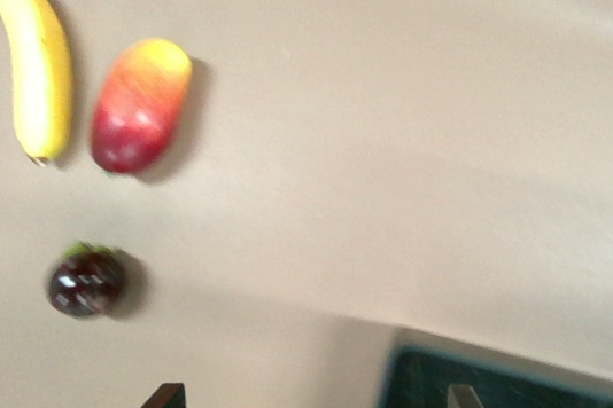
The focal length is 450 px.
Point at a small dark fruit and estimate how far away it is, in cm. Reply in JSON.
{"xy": [86, 282], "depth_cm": 36.4}
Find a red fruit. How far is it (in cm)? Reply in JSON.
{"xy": [146, 87], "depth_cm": 35.8}
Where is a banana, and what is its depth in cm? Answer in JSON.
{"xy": [38, 44], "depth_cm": 38.2}
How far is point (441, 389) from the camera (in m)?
0.39
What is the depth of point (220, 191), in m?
0.40
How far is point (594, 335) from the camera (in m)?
0.38
